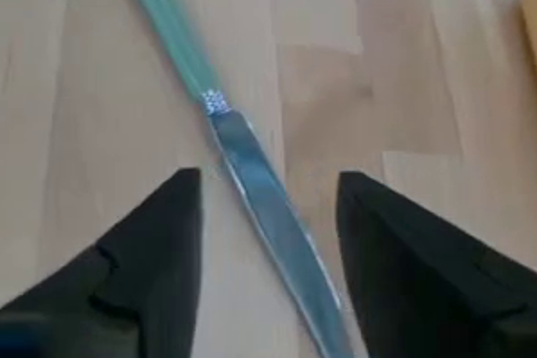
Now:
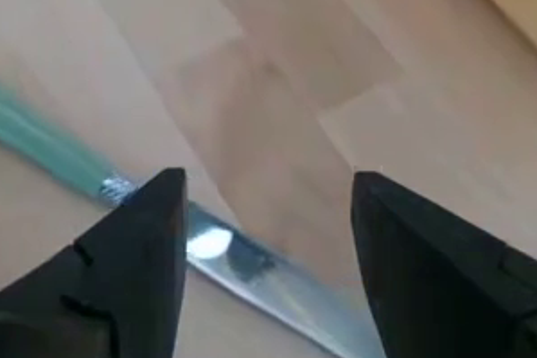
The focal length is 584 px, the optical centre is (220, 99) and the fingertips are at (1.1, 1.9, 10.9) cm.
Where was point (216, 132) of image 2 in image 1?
[305, 112]
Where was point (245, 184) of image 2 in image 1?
[305, 163]
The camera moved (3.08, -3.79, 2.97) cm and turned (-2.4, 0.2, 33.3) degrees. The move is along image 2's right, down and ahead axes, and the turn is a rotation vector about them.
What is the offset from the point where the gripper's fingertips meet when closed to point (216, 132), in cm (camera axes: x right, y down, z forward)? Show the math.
In image 1: (305, 112)
Lens distortion: small
Without the rotation = (305, 112) rotated by (2.4, -0.2, -33.3) degrees = (289, 41)
Shift in y = 41 − 132 = -91 px
Pixels from centre = 41 − 99 = -58 px
Depth = (focal length × move down − pixels from centre × move ahead) / shift = (584 × (-3.79) − (-58) × 2.97) / (-91) = (-2213.36 − (-172.26)) / (-91) = -2041.1 / (-91) = 22.4 cm
Right of the camera = (x − centre x) × depth / focal length = (216 − 220) × 22.4 / 584 = -0.2 cm
Down from the camera = (y − centre y) × depth / focal length = (132 − 99) × 22.4 / 584 = 1.3 cm
From the fingertips = (right, down, depth) − fingertips = (-0.2, 1.3, 22.4) − (1.1, 1.9, 10.9) = (-1.3, -0.6, 11.5) cm
Would the fingertips close on that exact spot? no
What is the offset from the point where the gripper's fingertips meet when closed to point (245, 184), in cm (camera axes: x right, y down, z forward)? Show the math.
In image 1: (305, 163)
Lens distortion: small
Without the rotation = (305, 163) rotated by (2.4, -0.2, -33.3) degrees = (317, 83)
Shift in y = 83 − 184 = -101 px
Pixels from centre = 83 − 99 = -16 px
Depth = (focal length × move down − pixels from centre × move ahead) / shift = (584 × (-3.79) − (-16) × 2.97) / (-101) = (-2213.36 − (-47.52)) / (-101) = -2165.84 / (-101) = 21.4 cm
Right of the camera = (x − centre x) × depth / focal length = (245 − 220) × 21.4 / 584 = 0.9 cm
Down from the camera = (y − centre y) × depth / focal length = (184 − 99) × 21.4 / 584 = 3.1 cm
From the fingertips = (right, down, depth) − fingertips = (0.9, 3.1, 21.4) − (1.1, 1.9, 10.9) = (-0.2, 1.2, 10.5) cm
Would the fingertips close on that exact spot? no
